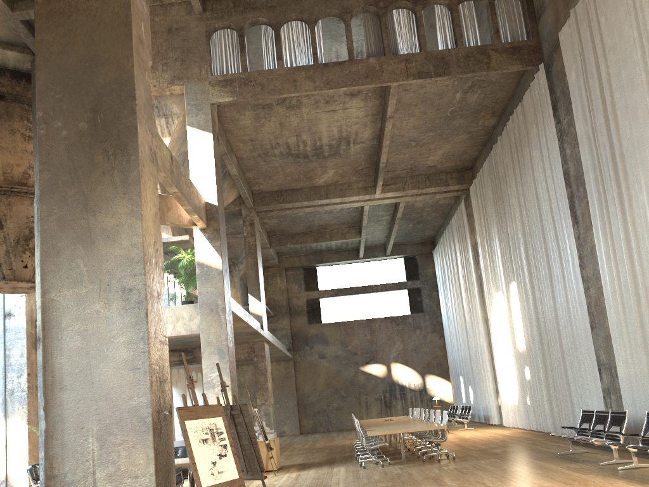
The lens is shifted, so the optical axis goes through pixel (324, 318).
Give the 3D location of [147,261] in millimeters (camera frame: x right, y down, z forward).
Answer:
(-1837, -596, 5796)

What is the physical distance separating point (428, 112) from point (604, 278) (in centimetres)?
761

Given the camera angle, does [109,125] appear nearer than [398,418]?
Yes

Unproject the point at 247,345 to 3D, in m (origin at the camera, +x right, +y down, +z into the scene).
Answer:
(-2.74, 0.96, 19.82)

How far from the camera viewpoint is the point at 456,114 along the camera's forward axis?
1625 cm

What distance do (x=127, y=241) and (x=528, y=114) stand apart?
465 inches

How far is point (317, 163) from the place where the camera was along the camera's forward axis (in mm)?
18665

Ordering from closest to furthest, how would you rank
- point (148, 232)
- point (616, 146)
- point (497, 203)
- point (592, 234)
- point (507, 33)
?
point (148, 232)
point (616, 146)
point (592, 234)
point (507, 33)
point (497, 203)

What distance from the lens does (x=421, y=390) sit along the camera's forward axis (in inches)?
1130

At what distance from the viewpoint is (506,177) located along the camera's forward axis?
53.5 ft

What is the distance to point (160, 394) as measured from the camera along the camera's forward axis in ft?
18.9

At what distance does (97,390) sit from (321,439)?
60.0ft

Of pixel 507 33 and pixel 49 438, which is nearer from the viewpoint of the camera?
pixel 49 438

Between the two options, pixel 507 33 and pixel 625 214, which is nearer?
pixel 625 214

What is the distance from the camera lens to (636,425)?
407 inches

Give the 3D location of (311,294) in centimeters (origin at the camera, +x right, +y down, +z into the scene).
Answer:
(-69, -129, 2967)

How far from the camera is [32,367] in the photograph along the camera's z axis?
12772 millimetres

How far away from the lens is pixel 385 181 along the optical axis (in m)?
20.5

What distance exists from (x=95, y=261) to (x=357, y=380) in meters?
23.8

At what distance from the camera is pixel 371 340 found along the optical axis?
29187mm

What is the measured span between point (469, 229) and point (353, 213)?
5186mm

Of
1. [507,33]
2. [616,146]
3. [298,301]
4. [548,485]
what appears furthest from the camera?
[298,301]

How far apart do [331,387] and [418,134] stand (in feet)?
49.4
